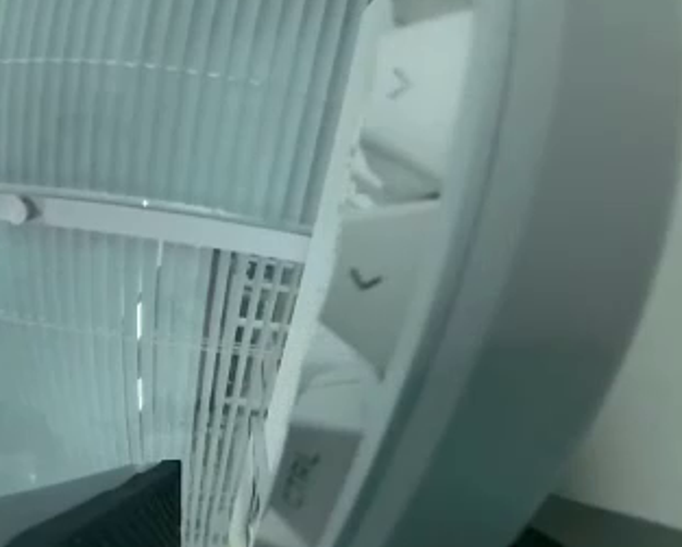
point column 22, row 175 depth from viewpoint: 243 millimetres
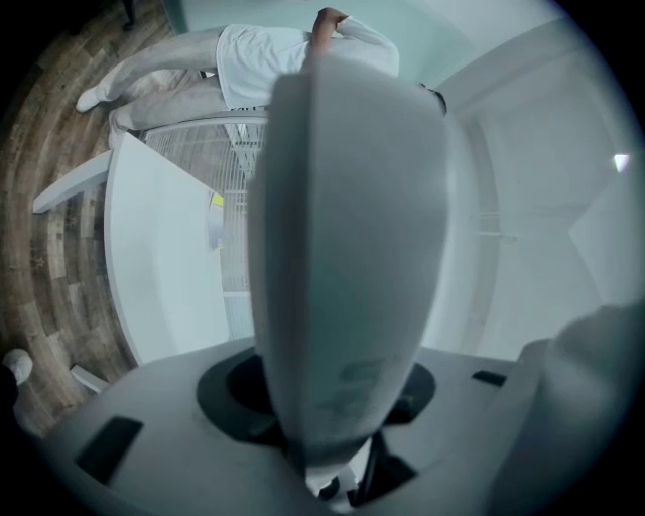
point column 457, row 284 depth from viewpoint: 406 millimetres
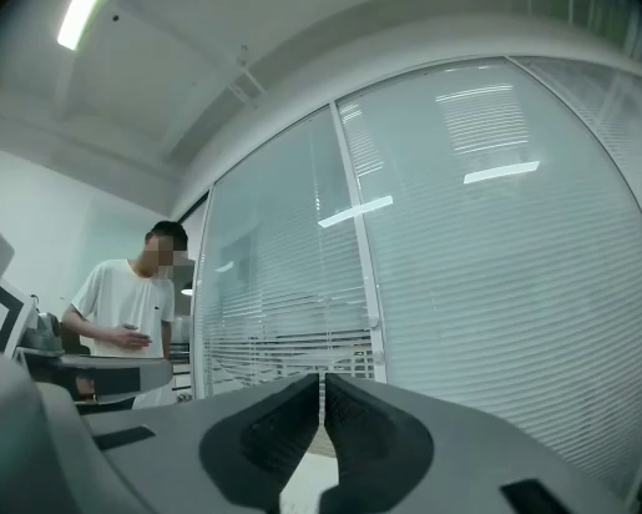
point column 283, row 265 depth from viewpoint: 647 millimetres
